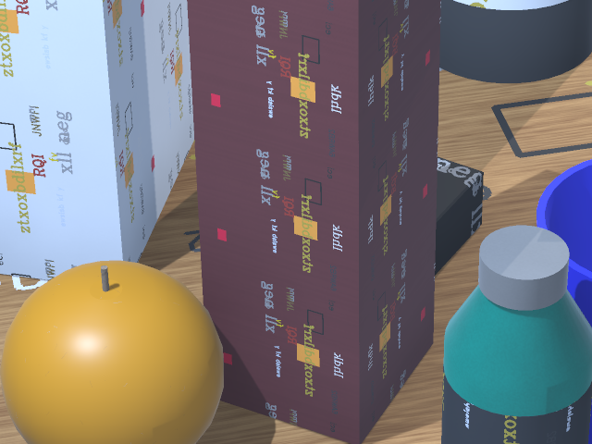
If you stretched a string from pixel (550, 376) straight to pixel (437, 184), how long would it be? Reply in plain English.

Between pixel (550, 376) and pixel (437, 184), the distance is 20 cm.

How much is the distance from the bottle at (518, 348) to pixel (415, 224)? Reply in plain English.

distance from the bottle at (518, 348) to pixel (415, 224) is roughly 11 cm

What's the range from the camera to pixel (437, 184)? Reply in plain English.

Looking through the camera, pixel (437, 184) is about 98 cm away.

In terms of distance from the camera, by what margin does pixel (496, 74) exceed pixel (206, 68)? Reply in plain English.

The extra depth of pixel (496, 74) over pixel (206, 68) is 27 cm.

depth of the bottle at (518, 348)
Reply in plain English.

The depth of the bottle at (518, 348) is 78 cm.

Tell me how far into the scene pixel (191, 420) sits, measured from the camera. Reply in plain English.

The distance from the camera to pixel (191, 420) comes out to 85 cm.

